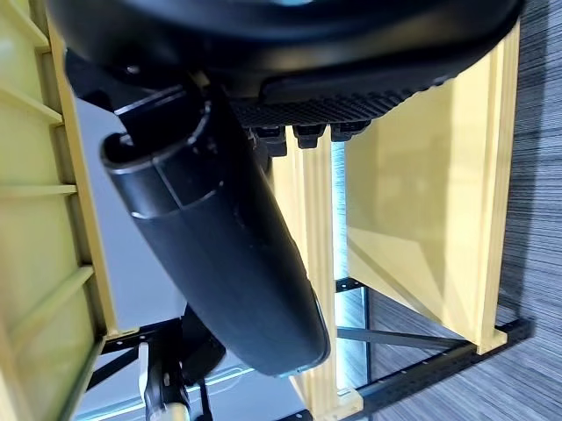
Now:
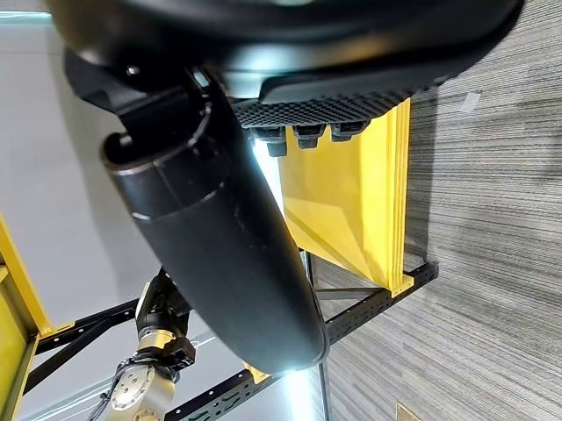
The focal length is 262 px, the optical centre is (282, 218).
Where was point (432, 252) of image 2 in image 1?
[528, 305]
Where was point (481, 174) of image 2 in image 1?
out of view
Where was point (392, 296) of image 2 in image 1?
[480, 352]
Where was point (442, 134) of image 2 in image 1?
[544, 169]
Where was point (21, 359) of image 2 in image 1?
[87, 358]
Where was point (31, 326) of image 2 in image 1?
[101, 327]
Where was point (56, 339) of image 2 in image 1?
[120, 343]
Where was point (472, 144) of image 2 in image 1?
out of view
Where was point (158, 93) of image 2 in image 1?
on the gripper
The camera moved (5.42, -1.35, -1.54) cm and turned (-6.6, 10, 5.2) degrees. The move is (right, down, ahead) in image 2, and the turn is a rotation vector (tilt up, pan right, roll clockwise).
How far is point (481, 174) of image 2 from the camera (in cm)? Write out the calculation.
In image 1: out of view, so can't triangulate
Depth by eye ≈ 61.2 cm
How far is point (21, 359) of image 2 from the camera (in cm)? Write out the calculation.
In image 1: (87, 358)
Lens distortion: too large to triangulate
Depth by eye ≈ 50.2 cm
